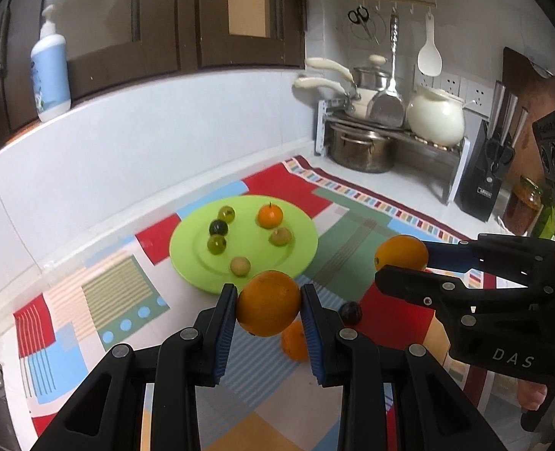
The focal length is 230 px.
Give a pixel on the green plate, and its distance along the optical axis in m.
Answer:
(195, 247), 0.336 m

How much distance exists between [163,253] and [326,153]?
1.757 ft

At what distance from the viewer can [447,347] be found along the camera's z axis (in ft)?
0.663

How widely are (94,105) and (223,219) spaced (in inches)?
10.79

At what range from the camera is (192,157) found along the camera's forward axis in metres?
0.400

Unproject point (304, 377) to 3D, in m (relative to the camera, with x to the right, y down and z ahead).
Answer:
(0.028, 0.151, 0.197)

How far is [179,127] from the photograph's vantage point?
1.150 ft

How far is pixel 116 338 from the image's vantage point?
0.212m

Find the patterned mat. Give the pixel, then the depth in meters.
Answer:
[119, 307], 0.248 meters

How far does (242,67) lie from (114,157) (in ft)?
1.146

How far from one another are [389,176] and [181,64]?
565 mm

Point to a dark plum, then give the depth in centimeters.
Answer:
(350, 312), 23.7 centimeters

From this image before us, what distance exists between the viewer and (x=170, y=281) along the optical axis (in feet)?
0.961

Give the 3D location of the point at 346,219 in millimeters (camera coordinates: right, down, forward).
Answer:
(126, -12, 413)

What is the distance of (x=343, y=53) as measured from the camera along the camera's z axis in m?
0.553

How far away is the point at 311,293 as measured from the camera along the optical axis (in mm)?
111

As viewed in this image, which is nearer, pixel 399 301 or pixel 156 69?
pixel 399 301

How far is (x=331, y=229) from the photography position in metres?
0.388

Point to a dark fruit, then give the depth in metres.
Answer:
(218, 226), 0.348 metres

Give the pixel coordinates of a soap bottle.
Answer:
[51, 79]

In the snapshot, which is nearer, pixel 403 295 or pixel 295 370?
pixel 403 295

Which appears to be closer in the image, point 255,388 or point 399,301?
point 255,388
